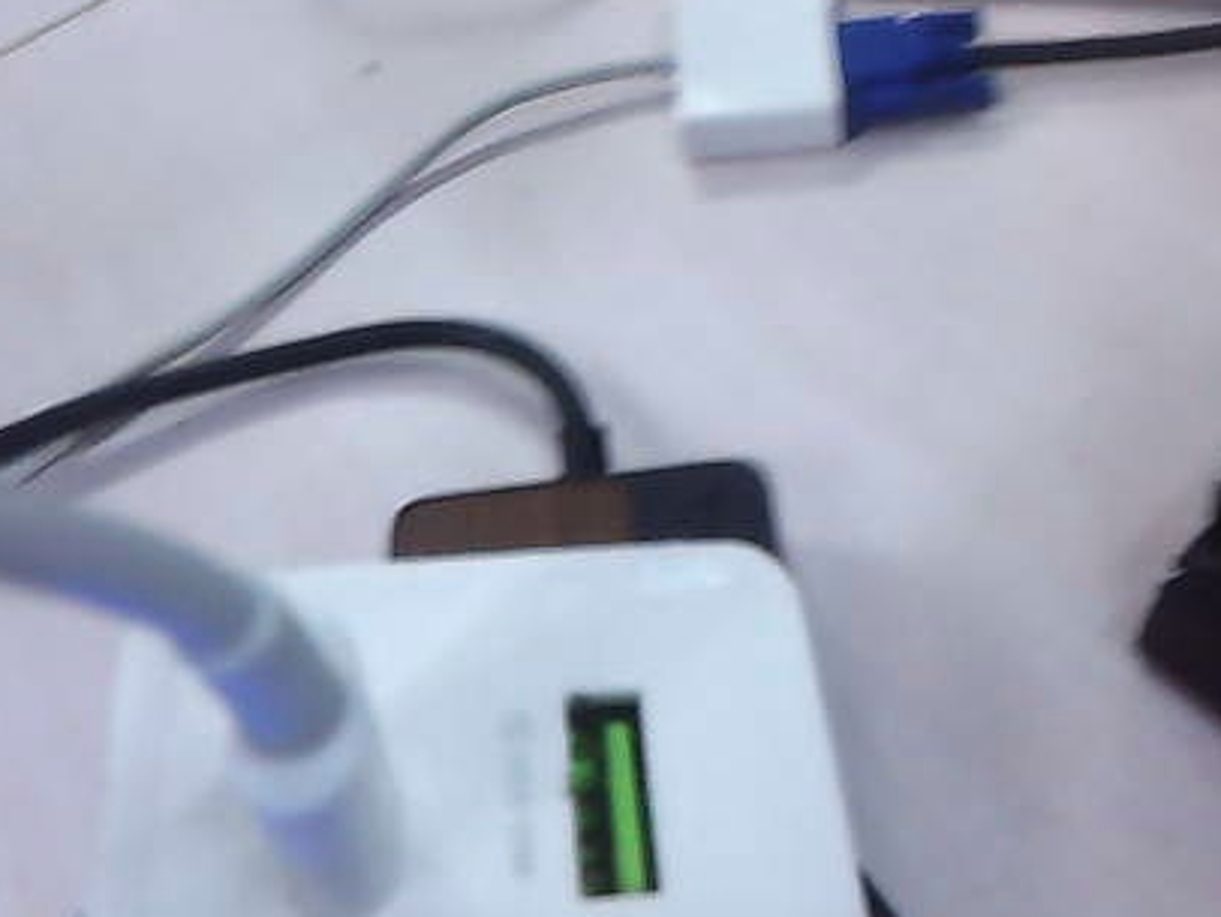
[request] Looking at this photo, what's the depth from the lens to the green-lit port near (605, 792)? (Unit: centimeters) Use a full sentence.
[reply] Looking through the camera, the green-lit port near (605, 792) is about 8.1 centimeters away.
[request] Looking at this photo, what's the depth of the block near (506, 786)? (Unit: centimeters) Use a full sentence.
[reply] Looking through the camera, the block near (506, 786) is about 8.1 centimeters away.
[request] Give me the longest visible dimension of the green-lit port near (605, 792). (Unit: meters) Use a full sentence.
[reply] The estimate for the length of the green-lit port near (605, 792) is 0.011 meters.
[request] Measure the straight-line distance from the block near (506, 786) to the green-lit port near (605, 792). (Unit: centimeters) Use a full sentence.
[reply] Taking depth into account, the block near (506, 786) and the green-lit port near (605, 792) are 0.6 centimeters apart.
